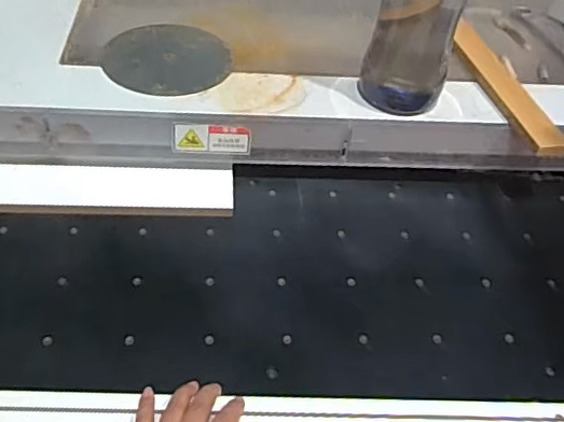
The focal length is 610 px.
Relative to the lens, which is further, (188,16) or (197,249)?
(188,16)

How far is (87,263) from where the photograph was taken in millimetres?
702

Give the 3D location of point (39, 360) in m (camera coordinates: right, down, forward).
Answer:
(-0.246, 0.149, 0.623)

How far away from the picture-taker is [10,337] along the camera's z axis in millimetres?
634

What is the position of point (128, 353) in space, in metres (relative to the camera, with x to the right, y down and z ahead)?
(-0.158, 0.144, 0.635)

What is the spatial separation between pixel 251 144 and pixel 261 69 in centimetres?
12.7

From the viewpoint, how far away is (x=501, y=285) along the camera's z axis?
0.75 metres

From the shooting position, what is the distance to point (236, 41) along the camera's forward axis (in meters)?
0.87

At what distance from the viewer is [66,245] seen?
715 millimetres

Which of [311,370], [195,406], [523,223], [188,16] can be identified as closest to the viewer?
[195,406]

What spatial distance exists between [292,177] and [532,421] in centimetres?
40.9

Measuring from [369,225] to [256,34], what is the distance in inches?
13.17

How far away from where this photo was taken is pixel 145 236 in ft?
2.42

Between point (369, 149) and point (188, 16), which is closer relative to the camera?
point (369, 149)

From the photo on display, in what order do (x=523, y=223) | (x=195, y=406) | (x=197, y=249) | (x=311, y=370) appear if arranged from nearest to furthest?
(x=195, y=406), (x=311, y=370), (x=197, y=249), (x=523, y=223)

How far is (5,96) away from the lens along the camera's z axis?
71.3cm

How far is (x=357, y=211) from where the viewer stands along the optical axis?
80.6cm

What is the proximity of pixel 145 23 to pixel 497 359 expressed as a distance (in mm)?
651

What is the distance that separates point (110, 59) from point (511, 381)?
62.2 centimetres

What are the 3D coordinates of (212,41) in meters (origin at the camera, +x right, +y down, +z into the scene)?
(-0.101, -0.248, 0.856)

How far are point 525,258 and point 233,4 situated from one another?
1.893 ft

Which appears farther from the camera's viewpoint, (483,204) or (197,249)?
(483,204)

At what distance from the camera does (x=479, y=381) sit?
65.6 cm
